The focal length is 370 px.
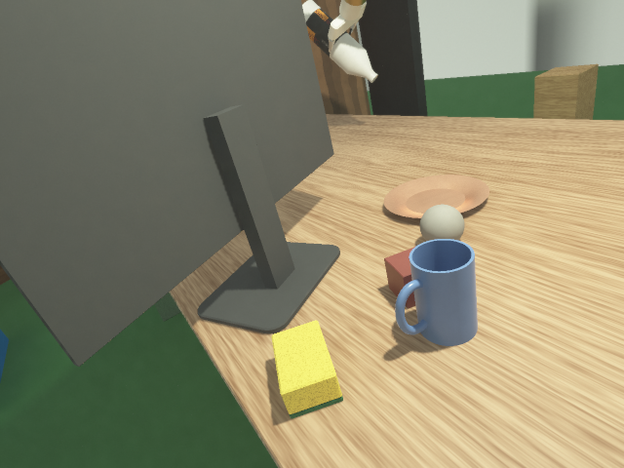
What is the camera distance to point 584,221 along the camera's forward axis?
1.844ft

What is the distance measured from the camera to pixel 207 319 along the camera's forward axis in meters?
0.565

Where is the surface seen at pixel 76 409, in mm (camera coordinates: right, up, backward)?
(-844, -631, -1332)

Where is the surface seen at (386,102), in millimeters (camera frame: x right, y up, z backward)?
(351, 618, -1751)

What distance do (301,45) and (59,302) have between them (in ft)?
1.808

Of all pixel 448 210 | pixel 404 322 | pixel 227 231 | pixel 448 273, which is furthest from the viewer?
pixel 448 210

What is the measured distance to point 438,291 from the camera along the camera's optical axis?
0.386 metres

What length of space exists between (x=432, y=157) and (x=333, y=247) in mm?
461

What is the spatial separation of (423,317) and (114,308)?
333 mm

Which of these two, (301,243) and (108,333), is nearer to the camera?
(108,333)

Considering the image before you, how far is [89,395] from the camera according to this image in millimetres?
1382

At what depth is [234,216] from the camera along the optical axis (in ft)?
1.738

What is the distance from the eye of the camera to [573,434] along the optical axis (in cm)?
30.9

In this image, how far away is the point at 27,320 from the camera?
2.003 metres

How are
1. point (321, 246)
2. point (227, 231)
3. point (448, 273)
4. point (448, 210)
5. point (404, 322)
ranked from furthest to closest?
1. point (321, 246)
2. point (448, 210)
3. point (227, 231)
4. point (404, 322)
5. point (448, 273)

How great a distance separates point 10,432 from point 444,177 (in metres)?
1.661

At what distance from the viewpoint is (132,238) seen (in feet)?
1.303

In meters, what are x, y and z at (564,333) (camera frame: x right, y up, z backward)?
(0.269, -0.107, -0.397)

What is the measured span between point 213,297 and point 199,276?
0.360 feet

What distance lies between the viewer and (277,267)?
57.8 centimetres

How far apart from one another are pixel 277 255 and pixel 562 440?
1.309 ft

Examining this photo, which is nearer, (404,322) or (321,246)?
(404,322)

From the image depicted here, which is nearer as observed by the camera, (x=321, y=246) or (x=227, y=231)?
(x=227, y=231)
